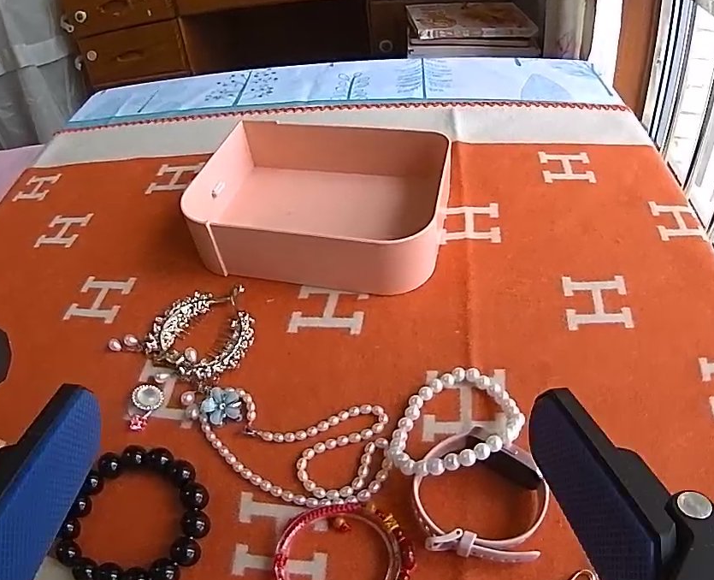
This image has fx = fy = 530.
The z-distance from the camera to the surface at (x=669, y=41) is 32 inches.
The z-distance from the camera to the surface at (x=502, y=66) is 22 inches.
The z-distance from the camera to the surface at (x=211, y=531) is 10 inches.
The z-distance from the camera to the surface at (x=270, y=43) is 58 inches.
